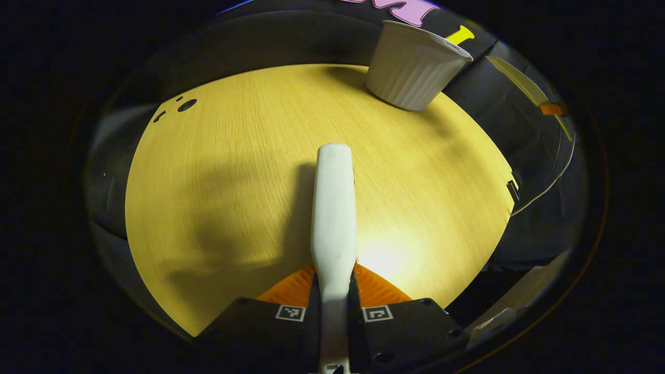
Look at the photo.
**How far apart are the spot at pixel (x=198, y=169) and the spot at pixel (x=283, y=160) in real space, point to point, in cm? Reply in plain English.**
About 9.4 cm apart.

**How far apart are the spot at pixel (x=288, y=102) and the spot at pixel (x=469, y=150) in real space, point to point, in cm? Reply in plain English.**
About 34.6 cm apart.

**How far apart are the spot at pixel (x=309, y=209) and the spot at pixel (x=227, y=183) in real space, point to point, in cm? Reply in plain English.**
About 8.0 cm apart.

